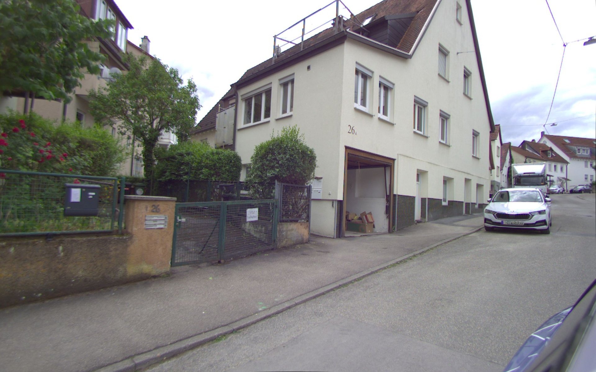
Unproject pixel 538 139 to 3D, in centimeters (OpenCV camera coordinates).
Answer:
(5043, -846, 6366)

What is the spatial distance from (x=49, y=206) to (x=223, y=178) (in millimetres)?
6271

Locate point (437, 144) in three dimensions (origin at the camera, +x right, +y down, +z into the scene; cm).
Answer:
(616, -156, 1327)

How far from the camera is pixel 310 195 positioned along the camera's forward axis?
9.70 meters

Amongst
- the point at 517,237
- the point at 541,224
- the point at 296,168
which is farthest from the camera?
the point at 541,224

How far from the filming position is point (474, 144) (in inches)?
681

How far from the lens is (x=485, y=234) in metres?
9.60

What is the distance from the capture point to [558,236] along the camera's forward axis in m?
8.95

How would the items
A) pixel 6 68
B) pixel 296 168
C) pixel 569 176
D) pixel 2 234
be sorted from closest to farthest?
1. pixel 2 234
2. pixel 6 68
3. pixel 296 168
4. pixel 569 176

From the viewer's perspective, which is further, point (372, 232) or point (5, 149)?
point (372, 232)

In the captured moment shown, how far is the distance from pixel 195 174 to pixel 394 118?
7.31 m

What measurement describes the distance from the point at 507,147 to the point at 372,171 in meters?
51.9

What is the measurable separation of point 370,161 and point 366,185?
129 centimetres

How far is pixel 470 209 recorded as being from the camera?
53.0ft

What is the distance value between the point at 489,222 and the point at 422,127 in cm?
447

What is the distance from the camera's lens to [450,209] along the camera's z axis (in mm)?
14120

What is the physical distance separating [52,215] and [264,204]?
11.9 ft

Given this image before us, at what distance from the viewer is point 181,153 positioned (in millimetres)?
11421

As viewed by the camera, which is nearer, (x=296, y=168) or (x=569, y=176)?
(x=296, y=168)

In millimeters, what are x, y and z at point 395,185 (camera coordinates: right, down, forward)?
(3616, 93, 11013)

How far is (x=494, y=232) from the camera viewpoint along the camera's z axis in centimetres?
1016

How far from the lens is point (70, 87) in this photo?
519cm
